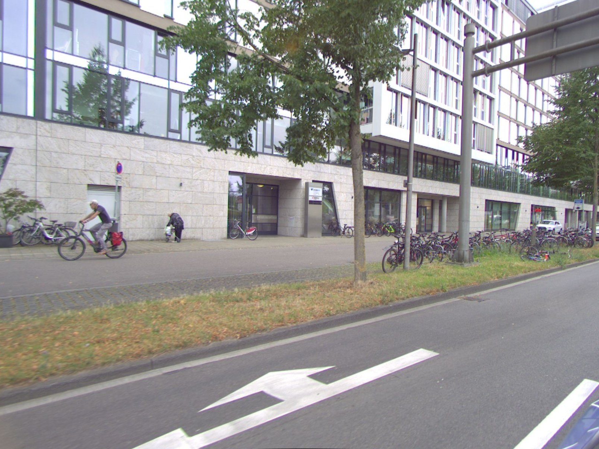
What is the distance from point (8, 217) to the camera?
13.2 m

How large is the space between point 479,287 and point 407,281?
183 cm

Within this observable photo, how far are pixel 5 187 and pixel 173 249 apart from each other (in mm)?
6793

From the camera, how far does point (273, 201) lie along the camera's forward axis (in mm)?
26182

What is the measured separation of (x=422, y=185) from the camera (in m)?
32.4

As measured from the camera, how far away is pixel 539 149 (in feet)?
68.7

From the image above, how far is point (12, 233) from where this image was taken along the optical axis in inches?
574

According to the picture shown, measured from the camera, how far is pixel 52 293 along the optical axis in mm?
7226

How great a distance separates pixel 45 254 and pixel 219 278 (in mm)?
7011

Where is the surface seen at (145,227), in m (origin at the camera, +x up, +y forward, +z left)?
(-0.14, 17.76, 7.34)

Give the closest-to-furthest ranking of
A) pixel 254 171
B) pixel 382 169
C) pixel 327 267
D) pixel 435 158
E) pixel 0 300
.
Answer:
pixel 0 300 → pixel 327 267 → pixel 254 171 → pixel 382 169 → pixel 435 158

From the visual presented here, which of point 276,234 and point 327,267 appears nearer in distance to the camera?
point 327,267

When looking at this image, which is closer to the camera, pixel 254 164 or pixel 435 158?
pixel 254 164

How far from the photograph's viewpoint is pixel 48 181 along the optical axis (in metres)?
15.3

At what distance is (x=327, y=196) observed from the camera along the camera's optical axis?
83.4ft

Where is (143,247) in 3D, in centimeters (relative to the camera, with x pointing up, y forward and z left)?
(-88, 1522, 633)

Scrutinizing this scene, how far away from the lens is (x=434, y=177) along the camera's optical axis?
33.8 meters

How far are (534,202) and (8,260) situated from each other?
2171 inches

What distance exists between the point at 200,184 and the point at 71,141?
19.3ft

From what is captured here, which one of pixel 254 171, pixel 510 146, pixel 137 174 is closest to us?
pixel 137 174

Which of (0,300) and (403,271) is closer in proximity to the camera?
(0,300)

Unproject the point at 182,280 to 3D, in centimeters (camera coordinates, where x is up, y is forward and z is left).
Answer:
(-127, 893, 278)

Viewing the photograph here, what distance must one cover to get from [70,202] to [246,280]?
10971 mm
